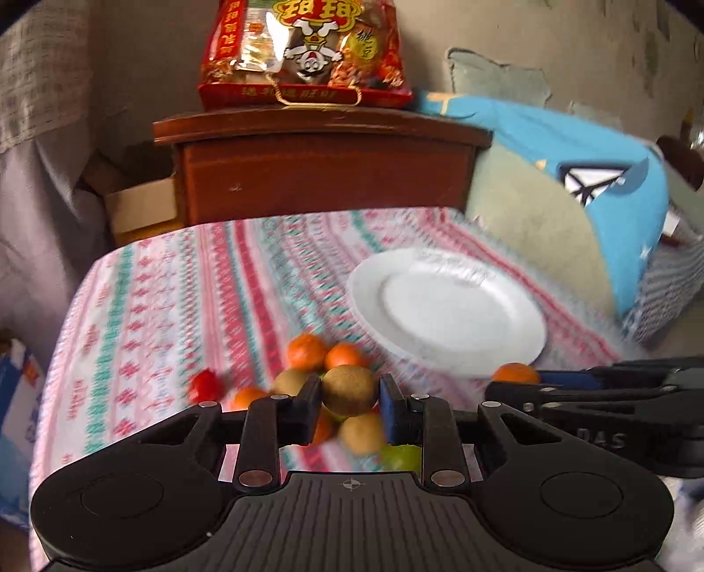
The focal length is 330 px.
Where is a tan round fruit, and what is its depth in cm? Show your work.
Location: (350, 388)
Edge pixels: (350, 365), (350, 416)
Size in the image = 416 - 365 = 51 px
Physical size ~ 2.3 cm
Distance = focal length * physical size / size in the image = 330 * 2.3 / 51 = 14.9 cm
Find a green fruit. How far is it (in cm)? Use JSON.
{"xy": [401, 457], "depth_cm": 16.9}
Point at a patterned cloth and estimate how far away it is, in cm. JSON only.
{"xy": [221, 296], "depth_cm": 31.1}
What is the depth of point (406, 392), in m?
0.236
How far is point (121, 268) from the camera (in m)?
0.323
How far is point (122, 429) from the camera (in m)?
0.176
